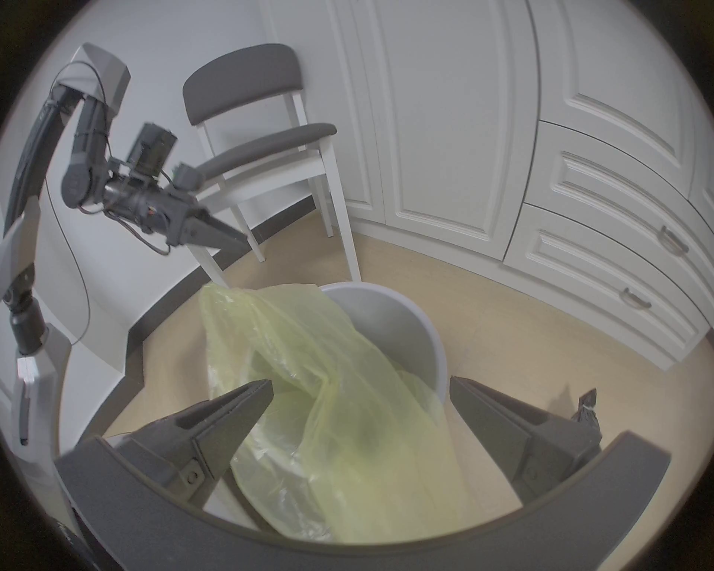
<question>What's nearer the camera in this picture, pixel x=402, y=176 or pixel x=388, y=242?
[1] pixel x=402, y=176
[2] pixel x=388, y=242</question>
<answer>1</answer>
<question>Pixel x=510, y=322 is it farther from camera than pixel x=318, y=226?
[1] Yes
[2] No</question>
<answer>2</answer>
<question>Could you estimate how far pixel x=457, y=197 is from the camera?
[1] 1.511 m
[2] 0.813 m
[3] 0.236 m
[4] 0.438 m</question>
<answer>4</answer>
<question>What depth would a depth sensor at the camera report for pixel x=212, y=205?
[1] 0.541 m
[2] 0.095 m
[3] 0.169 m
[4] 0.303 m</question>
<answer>4</answer>
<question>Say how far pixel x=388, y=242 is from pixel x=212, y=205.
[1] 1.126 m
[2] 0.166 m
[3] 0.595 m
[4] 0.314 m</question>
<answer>3</answer>
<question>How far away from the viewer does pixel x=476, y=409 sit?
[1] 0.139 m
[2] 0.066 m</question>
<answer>2</answer>
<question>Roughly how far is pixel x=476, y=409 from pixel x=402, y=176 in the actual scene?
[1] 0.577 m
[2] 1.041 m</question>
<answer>1</answer>
